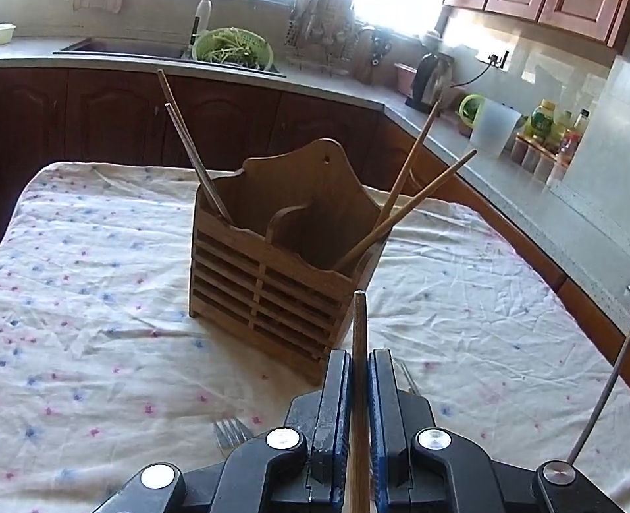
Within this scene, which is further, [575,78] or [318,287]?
[575,78]

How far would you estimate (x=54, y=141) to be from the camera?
1099mm

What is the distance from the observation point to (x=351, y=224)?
0.33m

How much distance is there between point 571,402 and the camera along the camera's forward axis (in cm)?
38.8

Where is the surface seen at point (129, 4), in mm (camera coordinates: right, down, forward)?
(-800, -1032, 1327)

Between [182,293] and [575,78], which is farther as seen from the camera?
[575,78]

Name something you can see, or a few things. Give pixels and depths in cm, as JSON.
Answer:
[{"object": "fork", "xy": [233, 430], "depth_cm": 28.4}, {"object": "wooden chopstick", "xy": [359, 452], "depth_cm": 11.1}, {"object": "tablecloth", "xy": [78, 353], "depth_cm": 29.7}, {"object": "wooden utensil holder", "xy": [282, 281], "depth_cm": 31.2}]

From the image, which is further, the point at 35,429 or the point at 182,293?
the point at 182,293

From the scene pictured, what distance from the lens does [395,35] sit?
166.4cm

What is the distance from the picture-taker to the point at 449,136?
115.7cm

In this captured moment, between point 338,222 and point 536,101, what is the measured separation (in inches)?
54.08

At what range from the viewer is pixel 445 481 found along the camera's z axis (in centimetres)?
6.7

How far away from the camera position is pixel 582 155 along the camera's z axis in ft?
2.97

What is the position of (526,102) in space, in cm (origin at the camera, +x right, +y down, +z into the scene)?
(81.0, -60.4, 134.3)

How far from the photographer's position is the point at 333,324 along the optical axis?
310mm

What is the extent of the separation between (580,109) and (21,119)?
73.11 inches

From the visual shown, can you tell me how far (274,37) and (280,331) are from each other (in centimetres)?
158.4

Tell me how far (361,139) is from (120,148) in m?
0.82
